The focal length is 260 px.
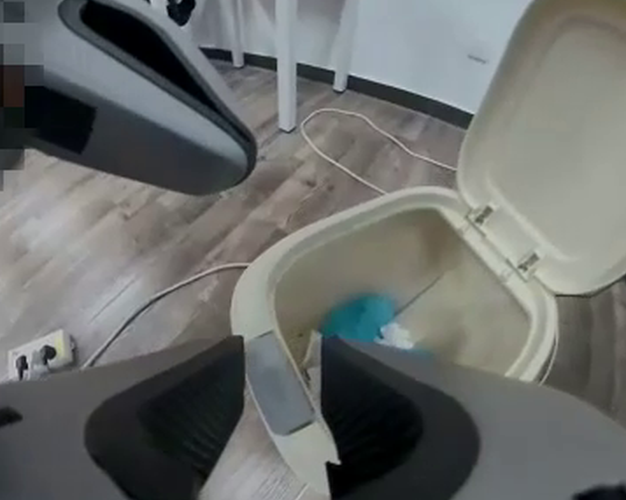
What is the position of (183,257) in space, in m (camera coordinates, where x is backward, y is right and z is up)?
(-0.682, -0.354, -0.026)

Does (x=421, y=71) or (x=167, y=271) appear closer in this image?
(x=167, y=271)

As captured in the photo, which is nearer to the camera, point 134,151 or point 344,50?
point 134,151

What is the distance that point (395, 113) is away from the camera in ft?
3.91

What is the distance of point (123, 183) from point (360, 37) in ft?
4.23

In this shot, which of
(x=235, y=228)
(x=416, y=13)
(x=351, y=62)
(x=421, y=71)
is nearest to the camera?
(x=235, y=228)

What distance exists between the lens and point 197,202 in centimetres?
79.1

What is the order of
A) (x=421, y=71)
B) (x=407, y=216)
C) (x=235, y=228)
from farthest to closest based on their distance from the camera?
1. (x=421, y=71)
2. (x=235, y=228)
3. (x=407, y=216)

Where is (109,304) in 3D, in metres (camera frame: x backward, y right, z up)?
(-0.584, -0.524, -0.160)

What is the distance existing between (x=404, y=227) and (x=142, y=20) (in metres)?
0.31

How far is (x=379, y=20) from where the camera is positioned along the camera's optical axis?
973 millimetres

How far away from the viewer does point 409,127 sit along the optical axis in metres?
1.13

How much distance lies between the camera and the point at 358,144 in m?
1.02

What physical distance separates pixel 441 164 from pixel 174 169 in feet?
3.69

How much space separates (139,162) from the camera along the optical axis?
7.0 cm

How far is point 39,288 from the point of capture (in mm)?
569

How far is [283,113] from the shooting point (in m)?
0.99

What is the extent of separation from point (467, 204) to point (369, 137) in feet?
2.92

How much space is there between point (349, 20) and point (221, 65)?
0.95m

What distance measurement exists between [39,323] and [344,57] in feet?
5.54

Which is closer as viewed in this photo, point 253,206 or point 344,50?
point 253,206

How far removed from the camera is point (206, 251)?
0.70m

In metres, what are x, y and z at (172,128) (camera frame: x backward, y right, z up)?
(-0.066, -0.041, 0.035)
